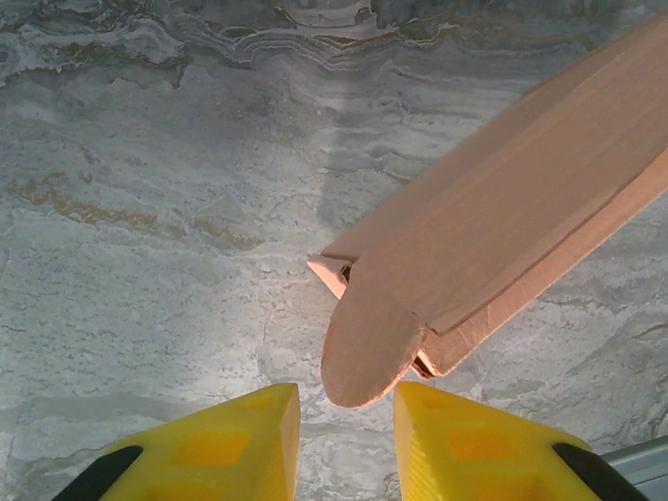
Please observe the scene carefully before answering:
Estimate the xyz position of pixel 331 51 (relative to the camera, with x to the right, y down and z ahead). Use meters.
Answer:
(-0.004, -0.104, 0.213)

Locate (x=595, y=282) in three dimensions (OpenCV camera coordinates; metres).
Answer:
(0.148, 0.018, 0.235)

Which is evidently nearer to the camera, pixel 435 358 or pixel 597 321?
pixel 435 358

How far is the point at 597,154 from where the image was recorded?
0.115 metres

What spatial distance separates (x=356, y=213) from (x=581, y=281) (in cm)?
13.6

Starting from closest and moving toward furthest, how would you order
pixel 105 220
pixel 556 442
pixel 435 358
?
pixel 556 442 < pixel 435 358 < pixel 105 220

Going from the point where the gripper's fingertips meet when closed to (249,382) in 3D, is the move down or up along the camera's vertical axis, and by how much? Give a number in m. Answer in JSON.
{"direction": "down", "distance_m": 0.034}

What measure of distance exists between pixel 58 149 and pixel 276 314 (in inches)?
5.32

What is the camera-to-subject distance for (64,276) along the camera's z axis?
7.97 inches

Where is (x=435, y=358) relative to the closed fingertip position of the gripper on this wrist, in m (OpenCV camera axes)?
(0.024, -0.007, 0.015)

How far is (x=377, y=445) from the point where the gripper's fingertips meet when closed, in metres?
0.150

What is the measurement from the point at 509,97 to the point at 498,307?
0.531ft

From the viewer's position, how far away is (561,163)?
11.7 centimetres

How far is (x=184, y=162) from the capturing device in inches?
8.15

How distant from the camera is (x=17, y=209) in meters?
0.199

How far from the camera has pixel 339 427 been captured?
22.1cm

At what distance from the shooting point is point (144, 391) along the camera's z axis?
0.685ft

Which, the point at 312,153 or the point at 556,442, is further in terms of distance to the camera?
the point at 312,153

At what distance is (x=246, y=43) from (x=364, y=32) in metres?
0.062

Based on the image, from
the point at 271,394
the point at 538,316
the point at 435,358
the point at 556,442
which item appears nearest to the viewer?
the point at 556,442

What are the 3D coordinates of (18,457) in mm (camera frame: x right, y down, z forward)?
(-160, 103, 203)

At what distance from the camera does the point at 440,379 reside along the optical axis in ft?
0.741

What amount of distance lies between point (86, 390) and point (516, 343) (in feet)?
0.756

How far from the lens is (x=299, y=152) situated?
21.3 centimetres

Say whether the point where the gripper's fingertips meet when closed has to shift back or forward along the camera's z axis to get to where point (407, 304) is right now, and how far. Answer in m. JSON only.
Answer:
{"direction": "forward", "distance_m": 0.018}

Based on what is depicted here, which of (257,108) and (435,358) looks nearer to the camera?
(435,358)

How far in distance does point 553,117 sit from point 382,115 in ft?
0.353
